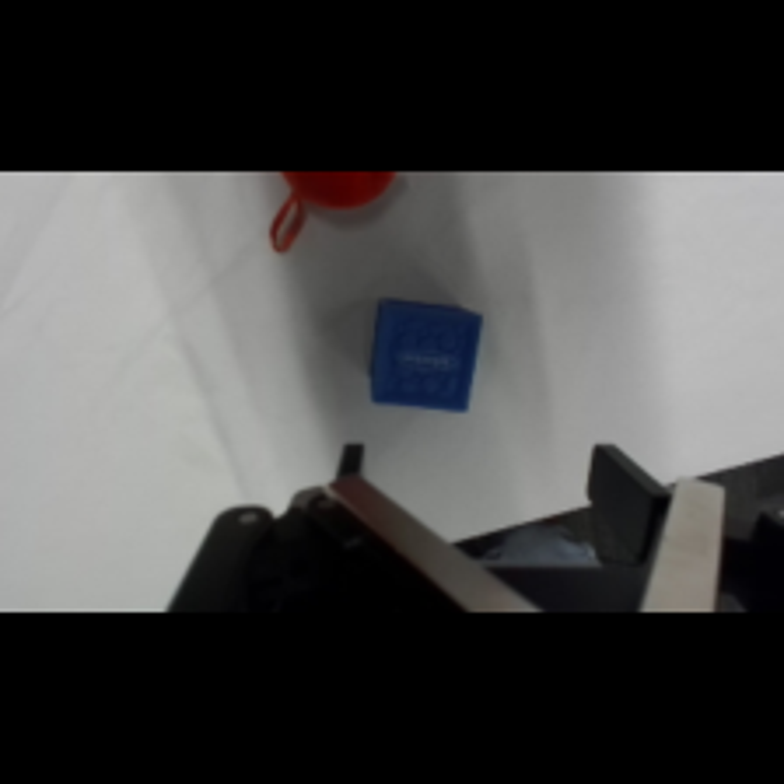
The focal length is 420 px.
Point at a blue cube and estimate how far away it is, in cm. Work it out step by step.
Position in the image: (425, 355)
Edge pixels: (374, 350), (475, 361)
Size in the image = √((475 - 374)² + (361 - 350)²) = 102 px
True size ≈ 5.5 cm
Distance from the camera = focal length · true size / size in the image = 420 · 5.5 / 102 = 22.6 cm
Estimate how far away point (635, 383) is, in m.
0.291
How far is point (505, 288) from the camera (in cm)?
27.0
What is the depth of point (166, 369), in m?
0.273
